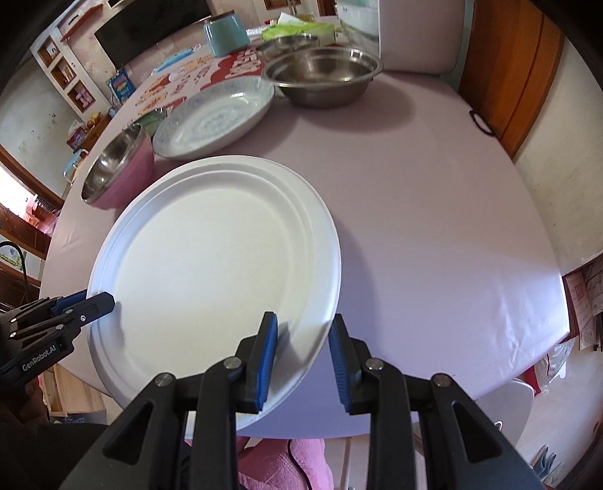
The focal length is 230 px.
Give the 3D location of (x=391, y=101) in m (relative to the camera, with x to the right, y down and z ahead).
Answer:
(0.114, -0.204, 0.230)

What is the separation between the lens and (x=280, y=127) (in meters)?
0.235

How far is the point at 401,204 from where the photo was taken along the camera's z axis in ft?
0.576

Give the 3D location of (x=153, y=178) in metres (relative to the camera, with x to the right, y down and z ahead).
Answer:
(-0.199, -0.107, 0.246)

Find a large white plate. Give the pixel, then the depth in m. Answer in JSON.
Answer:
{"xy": [211, 264], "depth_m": 0.158}

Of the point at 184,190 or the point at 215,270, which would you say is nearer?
the point at 215,270

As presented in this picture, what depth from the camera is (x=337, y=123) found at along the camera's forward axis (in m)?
0.224

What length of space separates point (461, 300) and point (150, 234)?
0.880 feet

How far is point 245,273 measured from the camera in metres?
0.150

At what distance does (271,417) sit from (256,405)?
0.097 meters

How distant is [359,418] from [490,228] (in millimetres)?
190

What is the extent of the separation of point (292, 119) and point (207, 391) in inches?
10.80

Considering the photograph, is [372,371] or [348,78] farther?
[348,78]

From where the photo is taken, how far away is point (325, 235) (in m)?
0.133

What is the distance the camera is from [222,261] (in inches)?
6.19

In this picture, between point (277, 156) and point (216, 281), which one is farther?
point (277, 156)

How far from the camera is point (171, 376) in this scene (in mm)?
65

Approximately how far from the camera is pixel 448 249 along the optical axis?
0.511 feet
